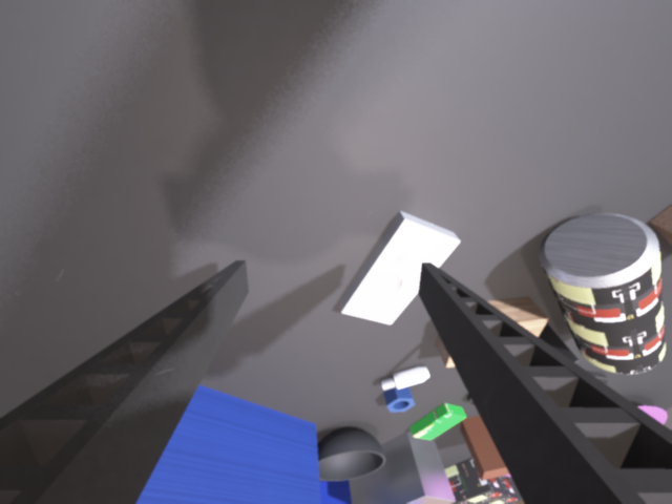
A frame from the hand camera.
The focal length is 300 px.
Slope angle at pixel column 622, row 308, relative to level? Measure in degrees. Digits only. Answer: 16
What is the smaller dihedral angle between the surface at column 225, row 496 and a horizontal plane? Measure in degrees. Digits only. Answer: 90
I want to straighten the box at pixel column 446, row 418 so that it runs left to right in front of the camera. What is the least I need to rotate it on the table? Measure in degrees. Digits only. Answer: 57
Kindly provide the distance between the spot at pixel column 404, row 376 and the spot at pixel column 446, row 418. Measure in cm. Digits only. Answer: 11
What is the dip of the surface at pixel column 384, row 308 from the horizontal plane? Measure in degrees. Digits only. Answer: 0
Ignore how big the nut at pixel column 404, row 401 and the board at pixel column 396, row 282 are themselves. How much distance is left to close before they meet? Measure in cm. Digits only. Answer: 11
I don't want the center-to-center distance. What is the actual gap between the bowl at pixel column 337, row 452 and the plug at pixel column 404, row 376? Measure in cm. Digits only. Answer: 8
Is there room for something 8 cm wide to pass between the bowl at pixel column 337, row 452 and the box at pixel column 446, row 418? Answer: no
